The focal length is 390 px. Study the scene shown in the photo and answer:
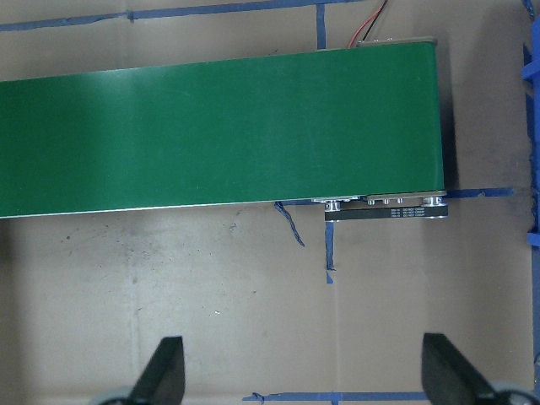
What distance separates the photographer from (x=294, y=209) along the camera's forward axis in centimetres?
47.6

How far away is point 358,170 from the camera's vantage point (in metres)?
0.397

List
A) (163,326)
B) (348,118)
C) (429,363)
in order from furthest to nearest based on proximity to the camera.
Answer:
(163,326), (348,118), (429,363)

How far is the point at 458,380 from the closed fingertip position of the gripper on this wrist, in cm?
6.2

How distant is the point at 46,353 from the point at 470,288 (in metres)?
0.532

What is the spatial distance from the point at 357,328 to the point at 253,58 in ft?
1.084

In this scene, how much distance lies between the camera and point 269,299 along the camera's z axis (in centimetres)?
47.9

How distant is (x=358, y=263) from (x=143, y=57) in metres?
0.365

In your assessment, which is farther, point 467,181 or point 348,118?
point 467,181

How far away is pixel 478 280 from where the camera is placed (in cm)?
46.0

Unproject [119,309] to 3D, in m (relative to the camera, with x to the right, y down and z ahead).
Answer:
(-0.192, 0.134, 0.494)

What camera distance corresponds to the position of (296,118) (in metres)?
0.402

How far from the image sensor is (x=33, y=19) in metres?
0.496

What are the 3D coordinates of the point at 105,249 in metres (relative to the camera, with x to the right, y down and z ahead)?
(-0.209, 0.059, 0.493)

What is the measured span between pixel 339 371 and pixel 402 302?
11.3cm

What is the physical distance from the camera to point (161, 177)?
1.351 ft

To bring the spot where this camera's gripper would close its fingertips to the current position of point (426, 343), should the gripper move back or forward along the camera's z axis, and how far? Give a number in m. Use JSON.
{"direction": "back", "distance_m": 0.019}

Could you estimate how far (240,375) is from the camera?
483mm

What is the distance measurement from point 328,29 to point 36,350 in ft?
1.786

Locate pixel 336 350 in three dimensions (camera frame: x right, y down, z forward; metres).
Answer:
(0.078, 0.179, 0.474)

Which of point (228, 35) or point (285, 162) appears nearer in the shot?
point (285, 162)

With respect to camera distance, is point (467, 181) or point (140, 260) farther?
point (140, 260)

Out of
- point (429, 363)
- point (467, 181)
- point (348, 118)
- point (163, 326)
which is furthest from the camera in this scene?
point (163, 326)

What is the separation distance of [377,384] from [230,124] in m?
0.350

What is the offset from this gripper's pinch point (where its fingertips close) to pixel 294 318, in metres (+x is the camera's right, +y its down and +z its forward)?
(0.016, 0.083, 0.317)

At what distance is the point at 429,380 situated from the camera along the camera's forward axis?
0.455 feet

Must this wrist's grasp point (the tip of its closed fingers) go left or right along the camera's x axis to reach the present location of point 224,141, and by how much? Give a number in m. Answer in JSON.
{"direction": "left", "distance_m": 0.061}
